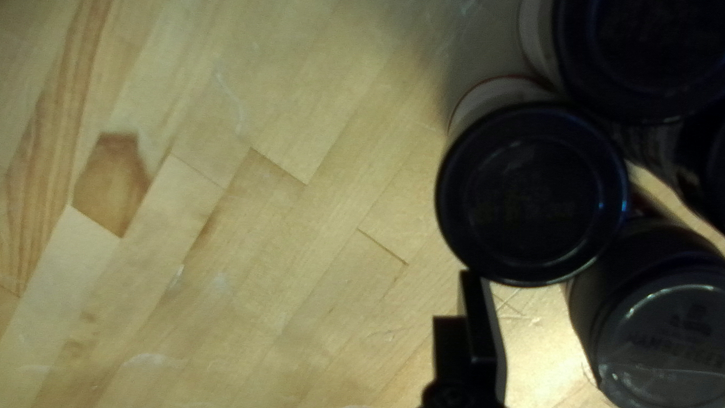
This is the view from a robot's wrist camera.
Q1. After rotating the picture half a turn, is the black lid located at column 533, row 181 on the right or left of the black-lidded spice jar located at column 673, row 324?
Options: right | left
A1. right

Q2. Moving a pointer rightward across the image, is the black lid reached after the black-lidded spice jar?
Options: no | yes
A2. no

